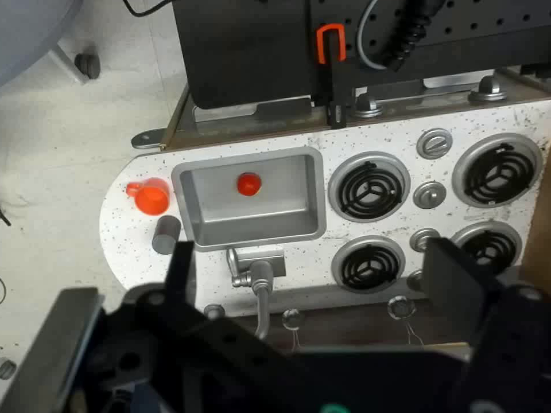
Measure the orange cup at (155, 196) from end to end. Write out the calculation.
Actual span ≈ 7.0 cm
Opposite edges: (130, 196), (169, 196)
Apparent span = 169 − 130 = 39 px
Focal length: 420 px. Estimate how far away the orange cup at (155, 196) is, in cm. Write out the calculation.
Distance from the camera = focal length × actual span ÷ apparent span = 420 × 7.0 ÷ 39 = 75.4 cm
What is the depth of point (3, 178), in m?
1.36
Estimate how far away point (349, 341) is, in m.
0.77
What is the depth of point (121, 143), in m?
1.28
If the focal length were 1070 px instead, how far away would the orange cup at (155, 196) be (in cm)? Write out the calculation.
Distance from the camera = focal length × actual span ÷ apparent span = 1070 × 7.0 ÷ 39 = 192.1 cm
